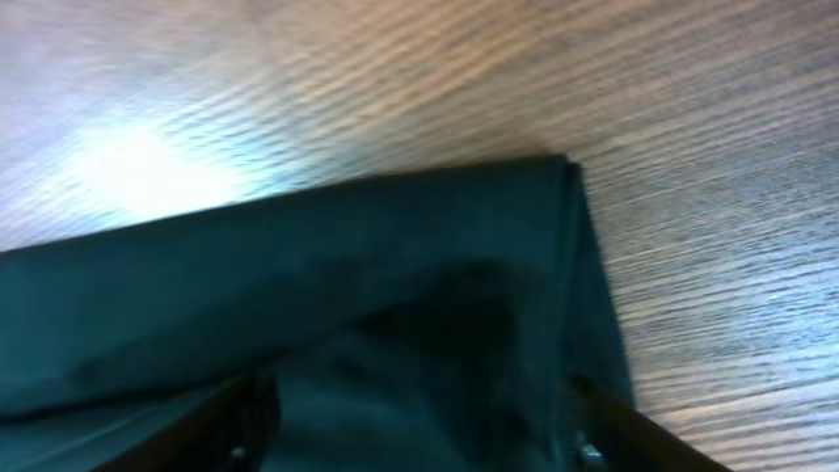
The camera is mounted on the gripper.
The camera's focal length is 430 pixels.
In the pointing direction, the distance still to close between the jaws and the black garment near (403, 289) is 5.2 cm.
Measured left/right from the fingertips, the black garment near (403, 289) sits 0.4 cm left.
